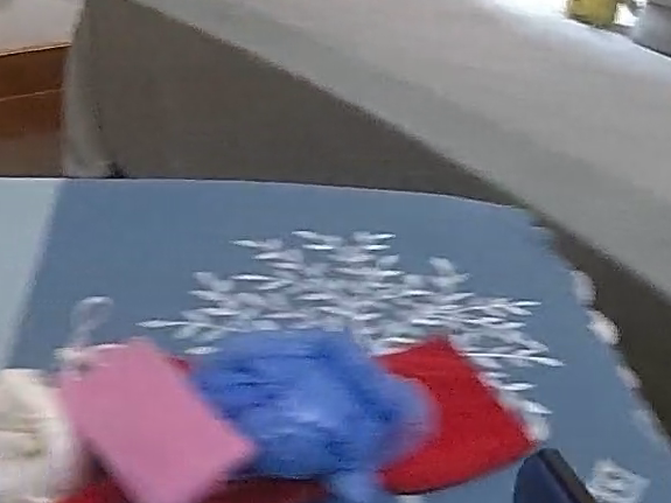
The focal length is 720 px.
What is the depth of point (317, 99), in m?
0.948
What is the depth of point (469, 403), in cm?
30.4
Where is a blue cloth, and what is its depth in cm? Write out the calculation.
Position in the image: (308, 398)
Edge pixels: (218, 348), (387, 462)
Size in the image = √((387 - 218)² + (462 - 348)²) = 204 px
True size ≈ 7.6 cm
Depth = focal length × true size / size in the image = 720 × 7.6 / 204 = 26.8 cm
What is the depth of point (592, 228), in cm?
63.2
